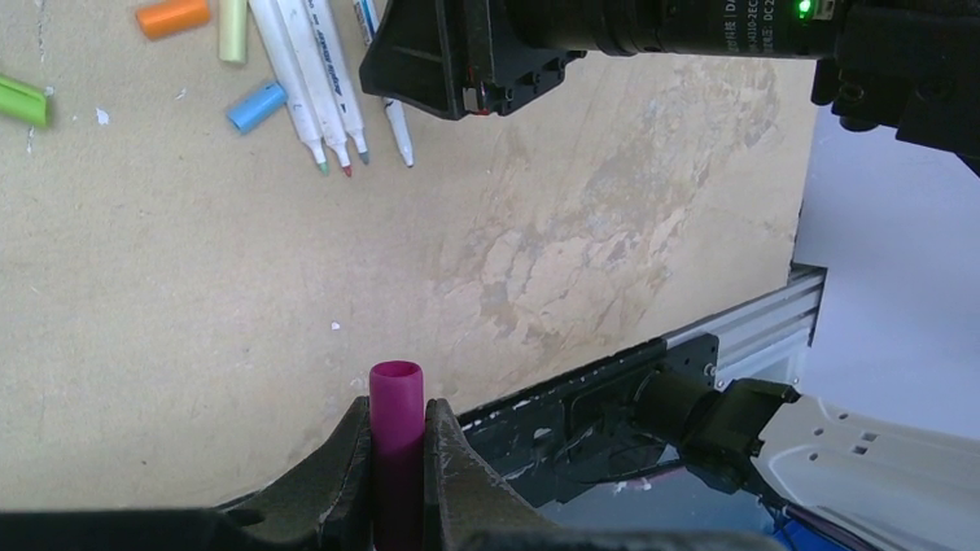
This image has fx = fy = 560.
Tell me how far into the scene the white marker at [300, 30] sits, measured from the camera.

Approx. 279 millimetres.

